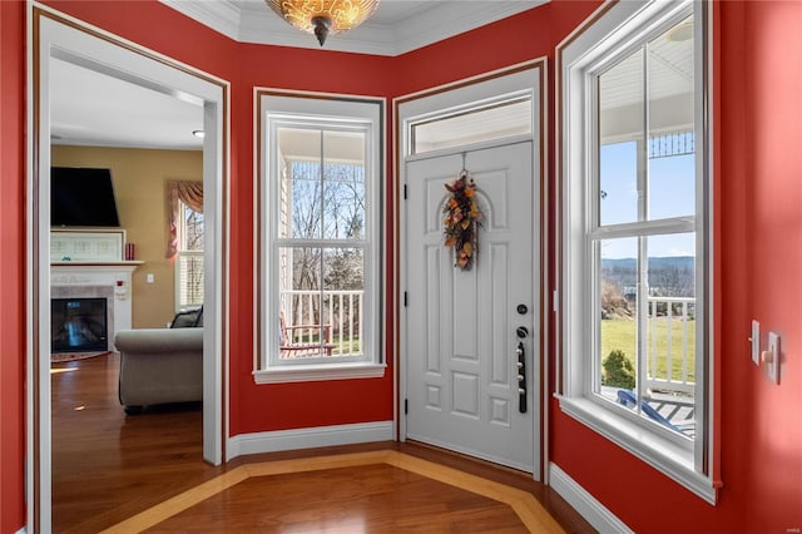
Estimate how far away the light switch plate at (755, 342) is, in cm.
140.2
